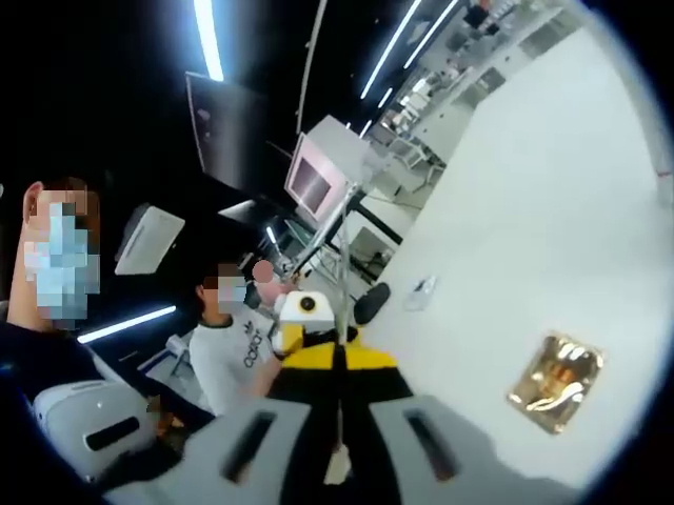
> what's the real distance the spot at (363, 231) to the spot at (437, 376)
Approx. 181.0 cm
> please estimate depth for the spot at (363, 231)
Approx. 196.6 cm
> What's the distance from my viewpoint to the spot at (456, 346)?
Approx. 19.2 cm
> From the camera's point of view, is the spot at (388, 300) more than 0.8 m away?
No
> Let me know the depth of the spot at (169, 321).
Approx. 355.2 cm
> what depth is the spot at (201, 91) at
Approx. 46.6 cm
